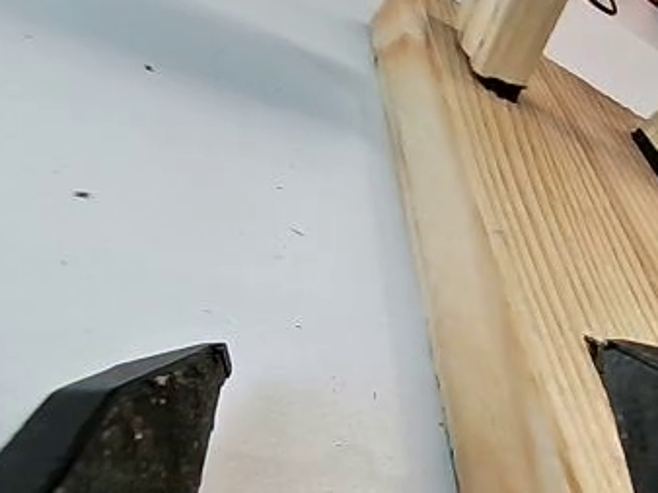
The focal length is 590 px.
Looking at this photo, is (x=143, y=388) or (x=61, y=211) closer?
(x=143, y=388)

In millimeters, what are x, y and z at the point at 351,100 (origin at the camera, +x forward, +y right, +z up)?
(231, 9, 54)

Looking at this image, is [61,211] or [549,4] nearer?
[61,211]

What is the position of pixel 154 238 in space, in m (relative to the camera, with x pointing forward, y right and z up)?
(0.140, -0.039, 0.001)

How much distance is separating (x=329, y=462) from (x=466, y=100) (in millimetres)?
140

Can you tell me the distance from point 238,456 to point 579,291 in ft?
0.34

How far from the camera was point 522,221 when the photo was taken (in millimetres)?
169

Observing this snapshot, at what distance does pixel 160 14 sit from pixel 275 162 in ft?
0.22

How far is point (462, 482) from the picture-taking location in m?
0.13

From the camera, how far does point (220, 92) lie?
194 mm

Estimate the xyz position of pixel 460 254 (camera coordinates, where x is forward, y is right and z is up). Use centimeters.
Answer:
(16.2, 3.7, -0.2)

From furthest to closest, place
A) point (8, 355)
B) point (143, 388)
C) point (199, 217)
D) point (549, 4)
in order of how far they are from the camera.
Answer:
point (549, 4) → point (199, 217) → point (8, 355) → point (143, 388)

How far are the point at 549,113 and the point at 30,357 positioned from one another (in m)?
0.22

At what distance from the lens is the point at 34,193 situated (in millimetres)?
136

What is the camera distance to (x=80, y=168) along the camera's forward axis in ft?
0.48

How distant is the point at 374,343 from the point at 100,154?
80 mm

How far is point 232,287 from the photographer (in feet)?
0.46

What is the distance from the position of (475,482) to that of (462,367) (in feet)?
0.10

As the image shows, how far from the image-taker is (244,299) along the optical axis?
0.14m

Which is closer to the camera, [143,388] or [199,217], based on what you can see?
[143,388]

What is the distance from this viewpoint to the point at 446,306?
158 mm

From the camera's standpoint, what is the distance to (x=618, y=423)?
0.275 ft

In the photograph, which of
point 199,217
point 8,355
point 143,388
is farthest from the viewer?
point 199,217
